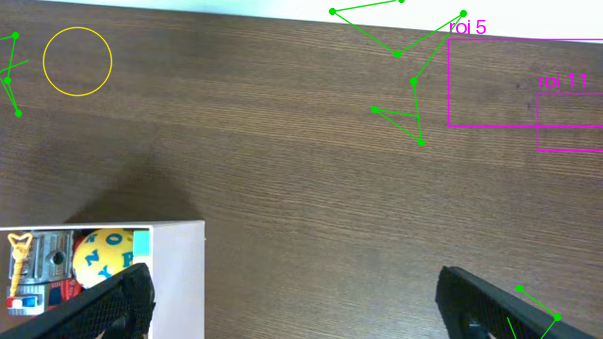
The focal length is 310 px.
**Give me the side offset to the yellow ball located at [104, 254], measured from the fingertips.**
187 mm to the left

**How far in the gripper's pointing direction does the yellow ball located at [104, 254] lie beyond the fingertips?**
156 mm

